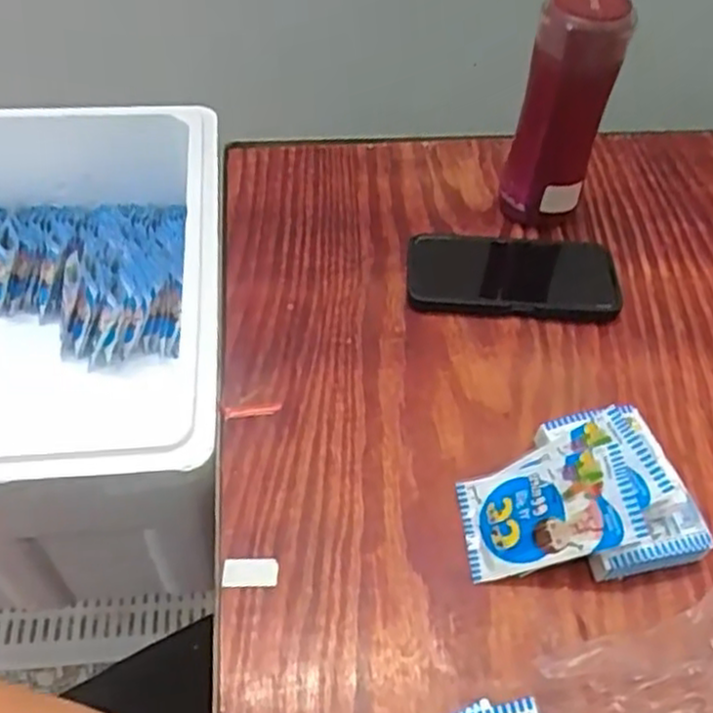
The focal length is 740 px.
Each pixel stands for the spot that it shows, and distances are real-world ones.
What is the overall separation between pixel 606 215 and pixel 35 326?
60.5 centimetres

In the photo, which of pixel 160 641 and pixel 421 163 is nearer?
pixel 160 641

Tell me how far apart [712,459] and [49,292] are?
0.662 metres

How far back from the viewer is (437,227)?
25.28 inches

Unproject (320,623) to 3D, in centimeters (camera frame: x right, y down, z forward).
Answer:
(-2.1, 15.4, 42.5)

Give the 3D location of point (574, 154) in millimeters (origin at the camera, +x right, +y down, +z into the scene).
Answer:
(178, -164, 601)

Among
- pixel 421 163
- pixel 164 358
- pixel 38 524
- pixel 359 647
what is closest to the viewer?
pixel 359 647

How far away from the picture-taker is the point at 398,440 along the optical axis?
1.668ft

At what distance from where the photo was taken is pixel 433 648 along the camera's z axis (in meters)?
0.417

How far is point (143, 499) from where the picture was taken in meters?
0.500

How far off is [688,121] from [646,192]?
14.9 cm

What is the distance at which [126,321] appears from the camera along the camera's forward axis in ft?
2.449

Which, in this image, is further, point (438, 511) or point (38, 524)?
point (38, 524)

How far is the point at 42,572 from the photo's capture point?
22.47 inches

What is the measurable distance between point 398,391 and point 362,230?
0.182 metres

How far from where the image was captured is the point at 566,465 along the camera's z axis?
0.460m

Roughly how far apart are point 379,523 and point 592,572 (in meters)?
0.132

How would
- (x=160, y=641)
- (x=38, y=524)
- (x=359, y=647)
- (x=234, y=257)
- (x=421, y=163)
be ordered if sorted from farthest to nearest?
(x=421, y=163) > (x=234, y=257) > (x=160, y=641) > (x=38, y=524) > (x=359, y=647)

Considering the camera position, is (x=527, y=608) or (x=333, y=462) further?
(x=333, y=462)

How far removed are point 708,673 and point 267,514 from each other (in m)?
0.259

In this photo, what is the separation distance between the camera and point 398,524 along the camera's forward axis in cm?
46.7

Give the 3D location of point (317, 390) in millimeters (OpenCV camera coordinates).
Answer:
(-28, 24, 535)

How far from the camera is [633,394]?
537 millimetres
